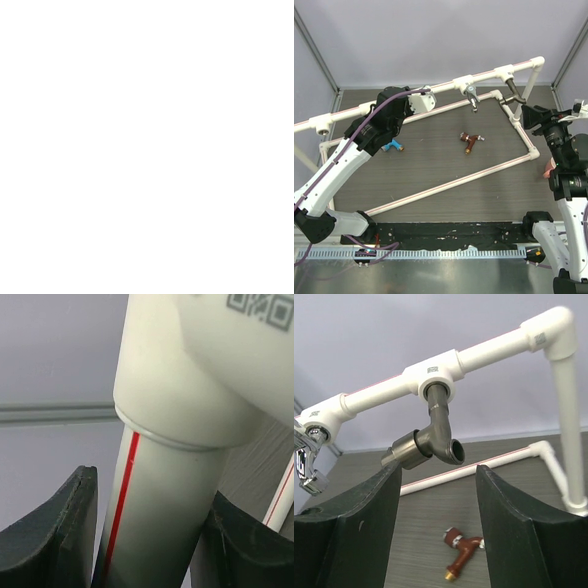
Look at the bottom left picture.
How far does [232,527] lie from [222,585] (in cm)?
1.8

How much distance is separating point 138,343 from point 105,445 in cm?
66.1

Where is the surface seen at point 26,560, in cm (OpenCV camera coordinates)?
(-1.9, 1.9, 6.4)

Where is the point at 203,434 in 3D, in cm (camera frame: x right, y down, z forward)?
(1.1, -0.1, 8.0)

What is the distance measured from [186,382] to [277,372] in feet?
0.068

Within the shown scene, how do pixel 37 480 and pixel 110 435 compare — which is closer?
pixel 37 480

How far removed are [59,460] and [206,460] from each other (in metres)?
0.612

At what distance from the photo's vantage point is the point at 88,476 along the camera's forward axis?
0.407 feet

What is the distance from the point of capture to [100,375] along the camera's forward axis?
0.710 m

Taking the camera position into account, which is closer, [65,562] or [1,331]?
[65,562]

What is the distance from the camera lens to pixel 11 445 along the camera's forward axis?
2.163 feet

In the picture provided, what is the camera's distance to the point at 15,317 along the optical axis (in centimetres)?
55.6

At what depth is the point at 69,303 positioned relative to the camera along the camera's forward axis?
1.868 ft

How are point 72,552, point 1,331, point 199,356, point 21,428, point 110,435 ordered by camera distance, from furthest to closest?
1. point 110,435
2. point 21,428
3. point 1,331
4. point 72,552
5. point 199,356

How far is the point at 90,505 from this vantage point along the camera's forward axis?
113mm

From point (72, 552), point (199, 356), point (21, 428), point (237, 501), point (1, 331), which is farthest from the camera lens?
point (21, 428)

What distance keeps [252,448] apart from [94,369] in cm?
30.5

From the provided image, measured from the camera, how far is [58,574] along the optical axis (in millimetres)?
77

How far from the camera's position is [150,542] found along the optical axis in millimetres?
99

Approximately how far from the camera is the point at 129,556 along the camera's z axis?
10.2 cm

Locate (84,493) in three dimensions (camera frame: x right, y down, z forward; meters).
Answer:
(-0.017, 0.015, 0.111)

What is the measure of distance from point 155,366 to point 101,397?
69.1cm

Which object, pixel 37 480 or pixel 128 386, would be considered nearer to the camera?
pixel 128 386
